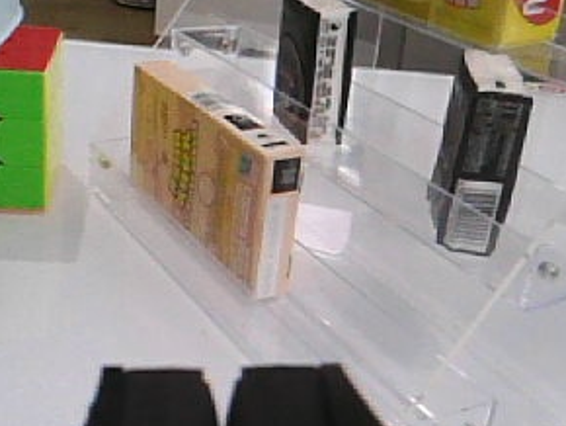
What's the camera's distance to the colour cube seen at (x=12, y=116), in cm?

54.1 centimeters.

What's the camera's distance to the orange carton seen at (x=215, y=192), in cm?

51.5 centimeters.

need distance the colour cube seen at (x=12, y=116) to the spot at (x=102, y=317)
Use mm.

139 millimeters.

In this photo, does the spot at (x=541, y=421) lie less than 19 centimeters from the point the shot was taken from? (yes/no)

No.

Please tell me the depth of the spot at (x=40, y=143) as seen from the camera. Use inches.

21.8 inches.

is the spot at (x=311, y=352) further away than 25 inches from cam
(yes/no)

No.

